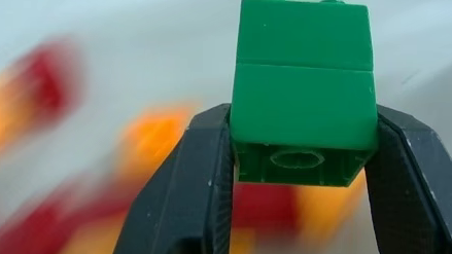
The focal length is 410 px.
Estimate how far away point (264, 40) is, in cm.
10.0
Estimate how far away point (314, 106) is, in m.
0.09
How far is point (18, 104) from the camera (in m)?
0.21
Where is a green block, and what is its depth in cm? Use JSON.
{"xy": [302, 89], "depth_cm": 9.4}
